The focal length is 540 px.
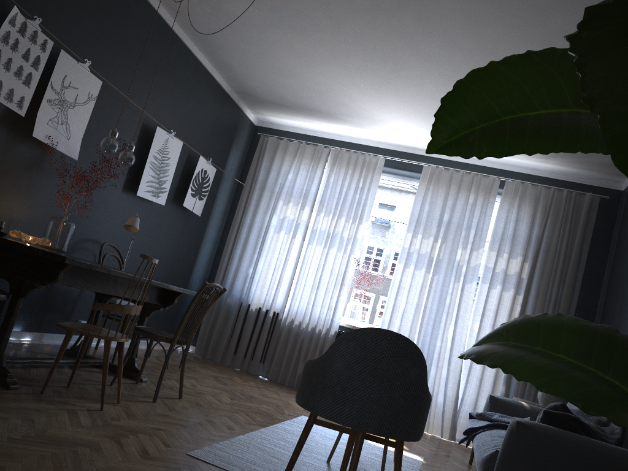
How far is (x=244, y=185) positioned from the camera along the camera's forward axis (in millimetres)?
6603

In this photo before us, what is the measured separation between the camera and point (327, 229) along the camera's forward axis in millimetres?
6250

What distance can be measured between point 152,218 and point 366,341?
3.54m

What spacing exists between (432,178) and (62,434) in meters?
4.68

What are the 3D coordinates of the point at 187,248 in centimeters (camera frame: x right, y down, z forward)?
(-142, 5, 610)

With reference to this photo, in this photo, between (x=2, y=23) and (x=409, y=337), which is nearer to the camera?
(x=2, y=23)

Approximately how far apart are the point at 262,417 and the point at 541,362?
11.9ft

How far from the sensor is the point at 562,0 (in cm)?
326

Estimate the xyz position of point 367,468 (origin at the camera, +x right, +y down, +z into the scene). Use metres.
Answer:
(0.32, 1.34, 3.25)

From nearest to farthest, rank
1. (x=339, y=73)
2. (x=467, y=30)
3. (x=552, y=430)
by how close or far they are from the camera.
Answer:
(x=552, y=430)
(x=467, y=30)
(x=339, y=73)

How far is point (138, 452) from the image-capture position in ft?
7.80

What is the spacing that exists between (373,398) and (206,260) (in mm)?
4496

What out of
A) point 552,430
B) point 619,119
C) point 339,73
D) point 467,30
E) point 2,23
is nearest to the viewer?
point 619,119

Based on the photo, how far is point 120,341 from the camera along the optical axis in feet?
9.77

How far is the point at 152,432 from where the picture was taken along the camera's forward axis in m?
2.74

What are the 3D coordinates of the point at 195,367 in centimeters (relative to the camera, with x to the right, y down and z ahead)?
(-117, 122, 538)

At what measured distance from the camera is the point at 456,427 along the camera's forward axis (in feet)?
17.7

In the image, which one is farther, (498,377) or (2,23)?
(498,377)

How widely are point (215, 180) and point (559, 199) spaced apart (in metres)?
3.78

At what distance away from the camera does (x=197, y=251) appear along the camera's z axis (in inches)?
249

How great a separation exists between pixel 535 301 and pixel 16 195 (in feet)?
15.5

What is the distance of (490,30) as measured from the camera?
148 inches

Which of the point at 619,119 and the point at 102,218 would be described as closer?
the point at 619,119
